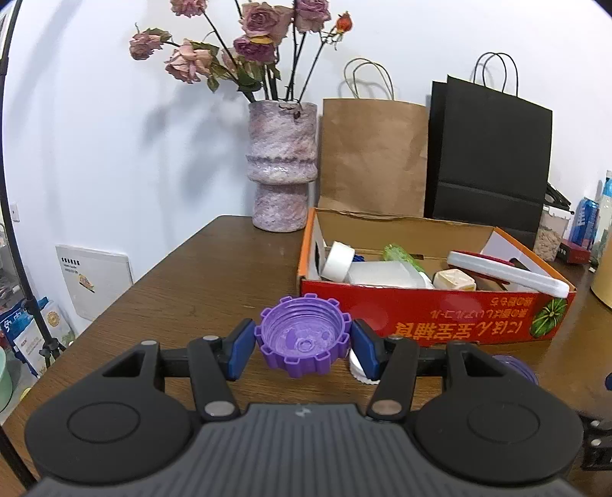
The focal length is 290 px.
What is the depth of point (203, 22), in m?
0.459
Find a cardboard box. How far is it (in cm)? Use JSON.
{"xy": [496, 313], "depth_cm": 22.8}
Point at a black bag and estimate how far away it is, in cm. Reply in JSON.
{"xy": [489, 138], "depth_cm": 40.2}
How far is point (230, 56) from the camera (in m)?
0.406
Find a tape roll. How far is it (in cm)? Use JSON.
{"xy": [339, 261], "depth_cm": 30.9}
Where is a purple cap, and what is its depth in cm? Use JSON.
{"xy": [300, 335], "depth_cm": 15.3}
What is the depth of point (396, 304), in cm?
22.9
